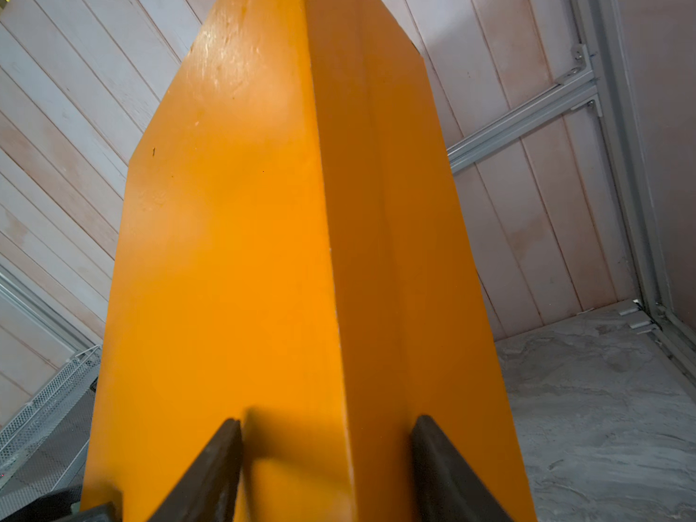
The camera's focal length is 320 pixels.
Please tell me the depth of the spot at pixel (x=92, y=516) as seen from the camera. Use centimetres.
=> around 15 centimetres
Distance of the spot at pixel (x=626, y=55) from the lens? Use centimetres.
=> around 39 centimetres
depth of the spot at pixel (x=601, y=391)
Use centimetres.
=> around 50 centimetres
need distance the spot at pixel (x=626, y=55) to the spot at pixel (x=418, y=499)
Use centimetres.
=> around 51 centimetres
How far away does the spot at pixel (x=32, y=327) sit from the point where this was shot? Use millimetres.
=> around 753 millimetres
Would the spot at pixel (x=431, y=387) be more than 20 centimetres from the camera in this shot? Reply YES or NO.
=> NO
